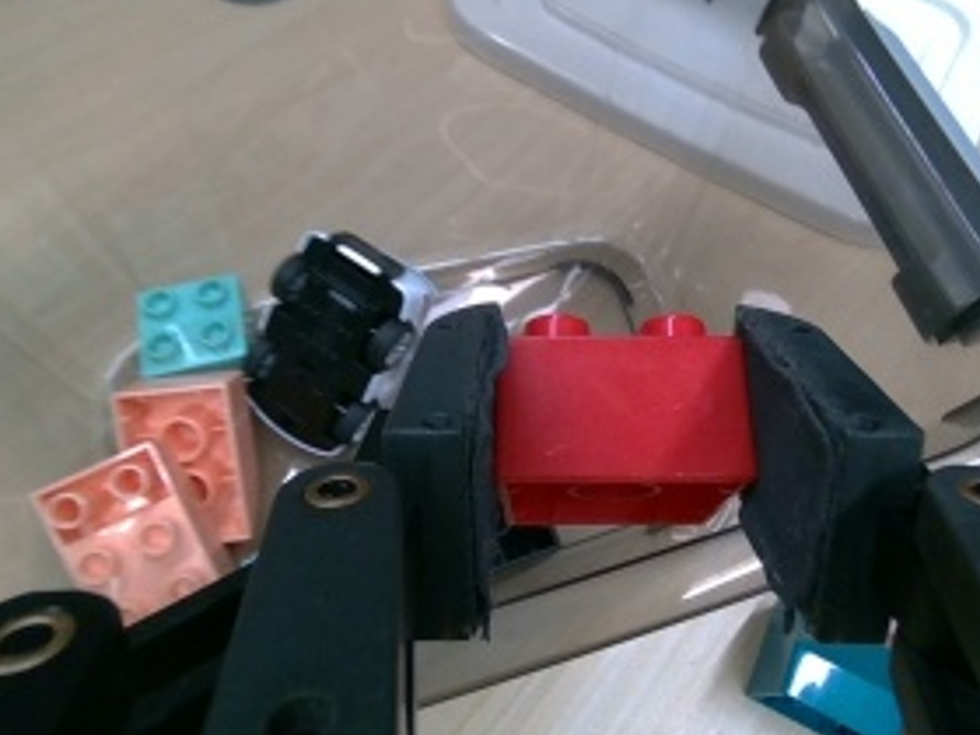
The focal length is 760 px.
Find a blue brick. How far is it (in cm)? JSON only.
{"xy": [190, 313], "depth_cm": 24.3}
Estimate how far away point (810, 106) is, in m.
0.193
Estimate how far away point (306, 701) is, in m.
0.048
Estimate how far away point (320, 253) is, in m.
0.221
